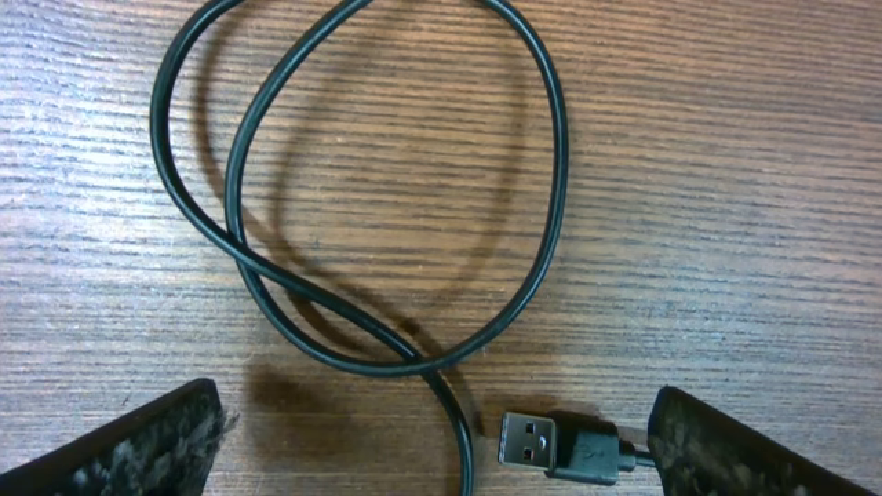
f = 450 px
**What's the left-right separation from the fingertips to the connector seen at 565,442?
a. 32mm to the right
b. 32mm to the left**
a

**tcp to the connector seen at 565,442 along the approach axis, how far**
7mm

